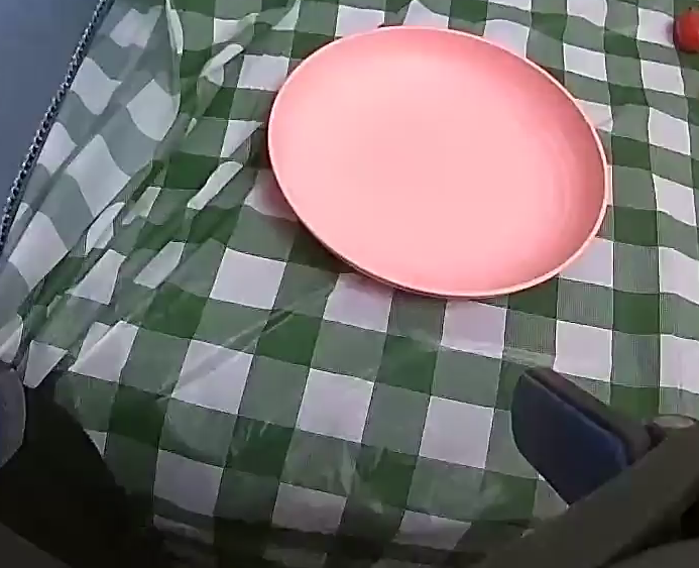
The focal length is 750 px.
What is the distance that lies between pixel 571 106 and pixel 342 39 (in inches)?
5.90

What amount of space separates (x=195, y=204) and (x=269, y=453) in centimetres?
13.6

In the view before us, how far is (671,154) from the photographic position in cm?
46.7

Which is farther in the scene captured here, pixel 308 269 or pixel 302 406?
pixel 308 269

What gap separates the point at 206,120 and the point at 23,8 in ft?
0.430

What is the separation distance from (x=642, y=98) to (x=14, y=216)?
413 mm

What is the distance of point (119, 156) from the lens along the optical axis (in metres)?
0.387

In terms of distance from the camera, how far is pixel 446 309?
394 mm

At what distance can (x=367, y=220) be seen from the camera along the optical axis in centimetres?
41.3

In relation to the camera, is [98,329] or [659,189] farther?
[659,189]

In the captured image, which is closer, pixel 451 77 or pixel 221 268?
pixel 221 268

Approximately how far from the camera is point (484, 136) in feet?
1.477

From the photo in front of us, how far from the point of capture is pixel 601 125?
47.2cm

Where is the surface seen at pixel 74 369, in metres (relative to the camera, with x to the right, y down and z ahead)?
(-0.133, 0.044, 0.349)

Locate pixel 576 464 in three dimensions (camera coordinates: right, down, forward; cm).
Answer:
(3.7, 3.0, 11.6)

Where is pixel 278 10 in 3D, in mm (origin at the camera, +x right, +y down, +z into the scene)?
(-47, -188, 492)

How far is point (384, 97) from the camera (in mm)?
455

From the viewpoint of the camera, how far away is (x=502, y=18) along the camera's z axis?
517 millimetres

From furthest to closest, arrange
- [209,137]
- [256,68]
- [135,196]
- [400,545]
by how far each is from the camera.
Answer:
[256,68] > [209,137] > [135,196] > [400,545]

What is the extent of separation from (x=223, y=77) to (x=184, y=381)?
0.197 metres

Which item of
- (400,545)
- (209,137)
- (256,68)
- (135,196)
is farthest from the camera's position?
(256,68)

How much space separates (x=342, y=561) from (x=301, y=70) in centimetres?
27.8

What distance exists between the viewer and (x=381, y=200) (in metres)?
0.421
